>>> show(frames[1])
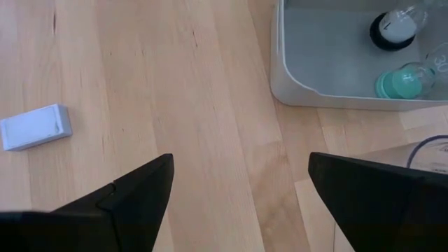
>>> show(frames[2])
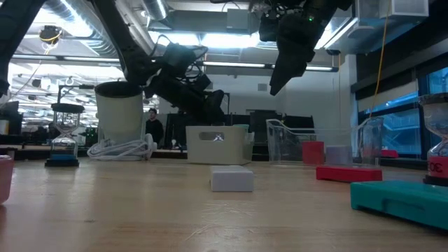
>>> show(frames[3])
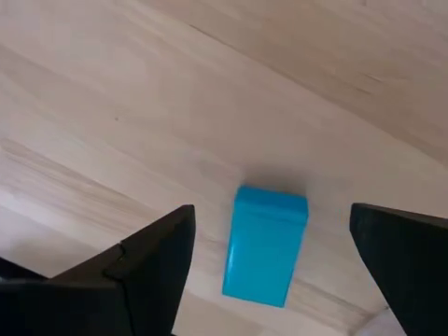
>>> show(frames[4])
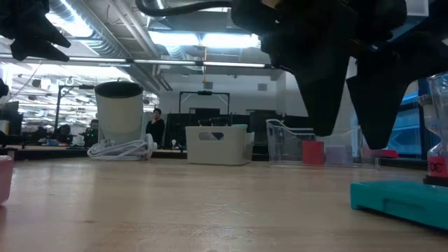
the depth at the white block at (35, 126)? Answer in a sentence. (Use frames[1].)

I'd say 240 mm.

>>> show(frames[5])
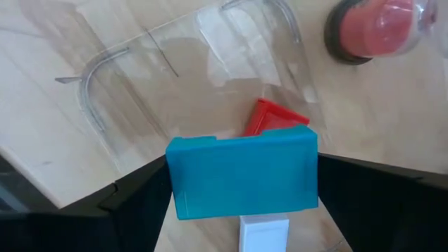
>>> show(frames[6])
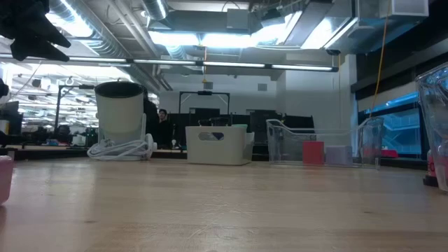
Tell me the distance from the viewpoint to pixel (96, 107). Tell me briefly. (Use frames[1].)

Looks like 261 mm.

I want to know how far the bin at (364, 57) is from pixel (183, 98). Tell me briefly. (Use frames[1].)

Roughly 222 mm in a straight line.

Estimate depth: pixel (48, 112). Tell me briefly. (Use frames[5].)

Around 141 mm.

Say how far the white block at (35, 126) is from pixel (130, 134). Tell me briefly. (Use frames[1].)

97 mm

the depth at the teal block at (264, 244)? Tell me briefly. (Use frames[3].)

Close to 146 mm.

